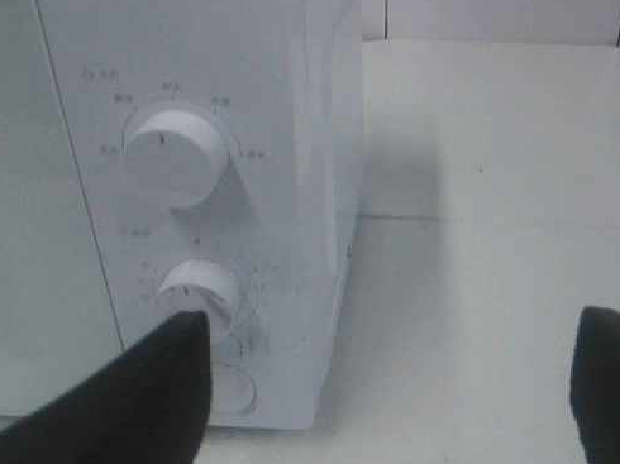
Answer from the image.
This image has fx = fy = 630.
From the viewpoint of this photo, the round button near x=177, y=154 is 243 millimetres away.
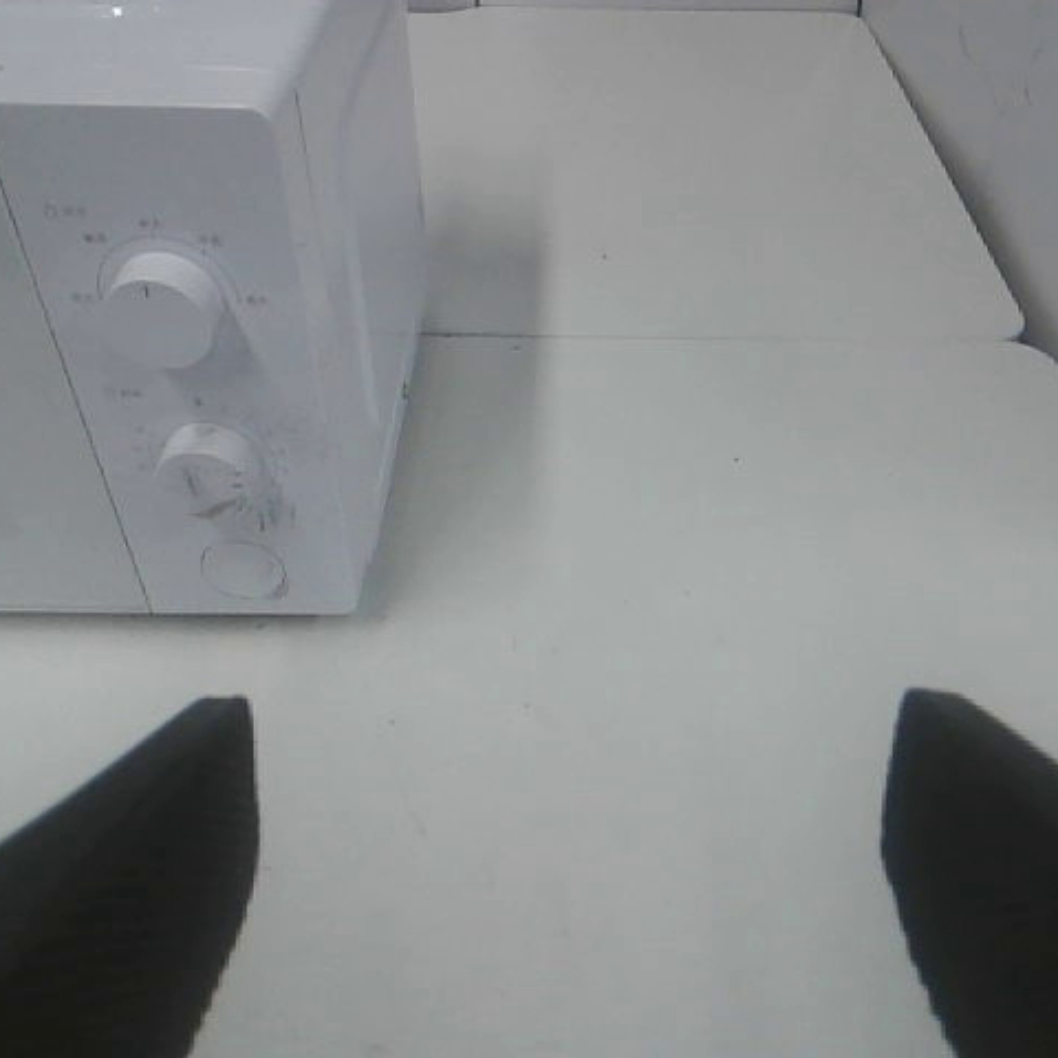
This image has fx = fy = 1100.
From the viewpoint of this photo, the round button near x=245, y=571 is 477 millimetres away.
